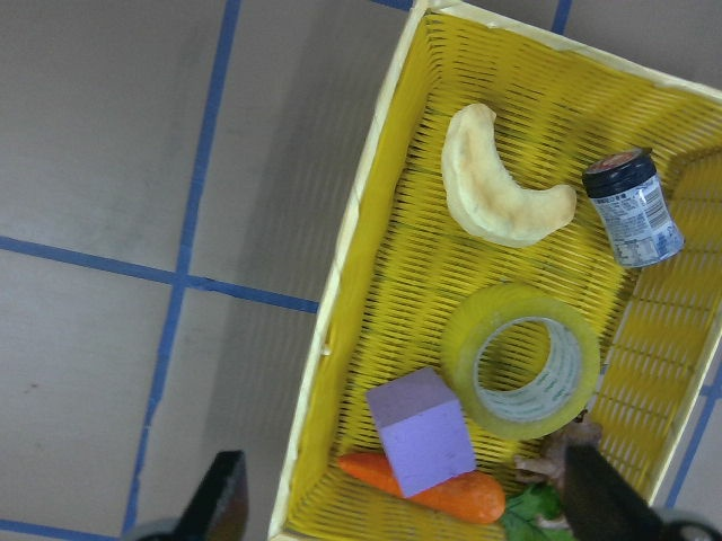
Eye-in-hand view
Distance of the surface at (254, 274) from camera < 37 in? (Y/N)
Y
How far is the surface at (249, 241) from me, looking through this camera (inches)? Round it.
approx. 16 in
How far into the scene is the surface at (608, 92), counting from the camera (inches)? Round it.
approx. 15 in
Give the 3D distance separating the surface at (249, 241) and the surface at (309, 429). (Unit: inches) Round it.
approx. 6 in
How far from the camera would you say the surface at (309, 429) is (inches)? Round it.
approx. 15 in
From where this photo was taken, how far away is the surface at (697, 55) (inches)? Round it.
approx. 16 in
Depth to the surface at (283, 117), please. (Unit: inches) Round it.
approx. 15 in
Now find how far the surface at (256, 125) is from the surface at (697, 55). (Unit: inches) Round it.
approx. 14 in
